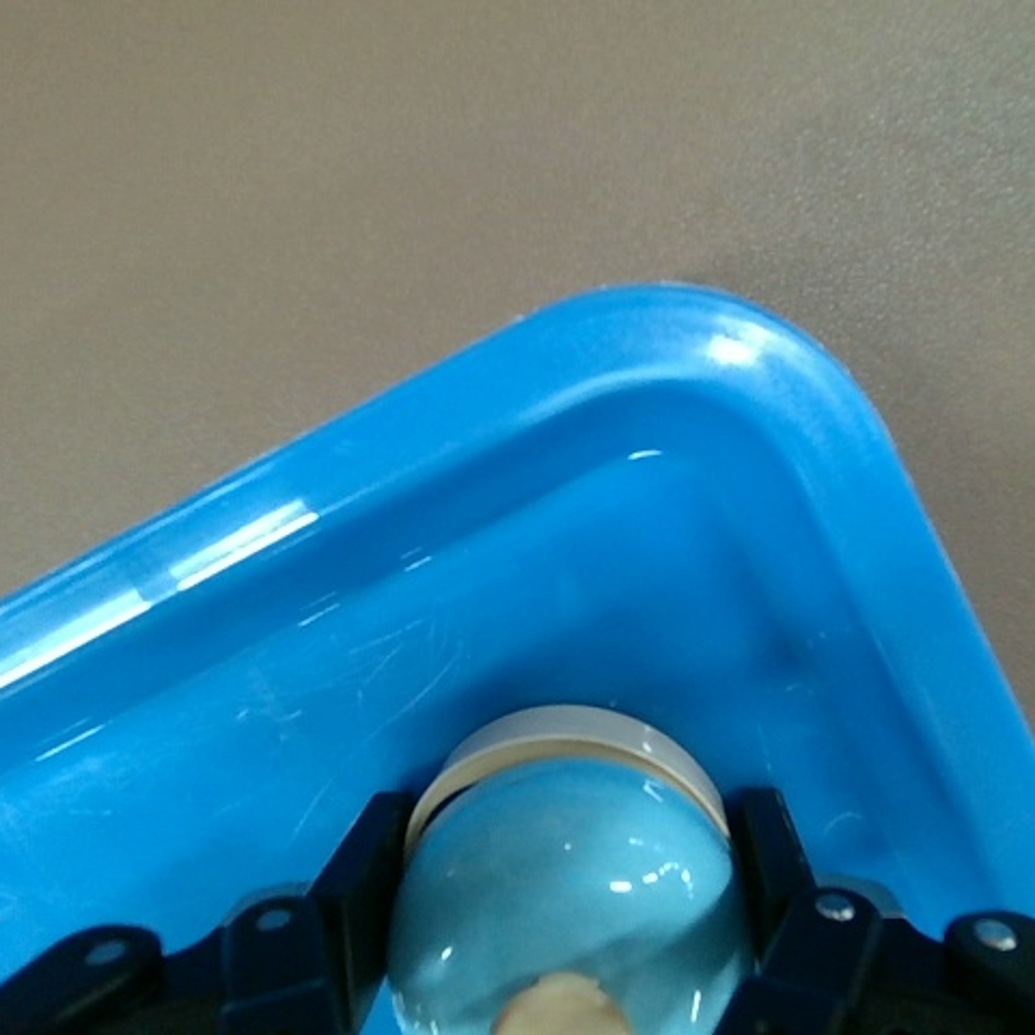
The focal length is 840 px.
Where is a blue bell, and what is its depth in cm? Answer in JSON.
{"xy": [570, 895], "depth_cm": 11.6}
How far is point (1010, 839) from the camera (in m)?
0.123
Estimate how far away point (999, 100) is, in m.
0.141
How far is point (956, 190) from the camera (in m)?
0.143
